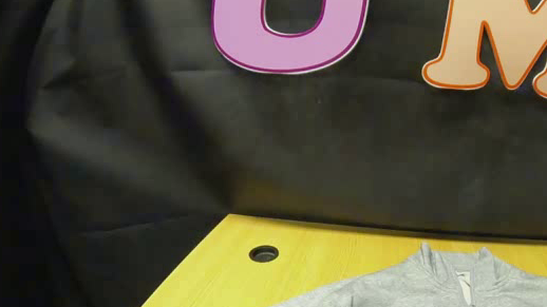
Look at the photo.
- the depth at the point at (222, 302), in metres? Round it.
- 0.45 metres
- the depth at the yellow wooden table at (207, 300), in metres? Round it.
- 0.46 metres
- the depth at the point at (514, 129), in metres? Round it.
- 0.45 metres
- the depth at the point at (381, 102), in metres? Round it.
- 0.52 metres
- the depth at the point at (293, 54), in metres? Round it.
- 0.54 metres
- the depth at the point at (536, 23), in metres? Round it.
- 0.38 metres
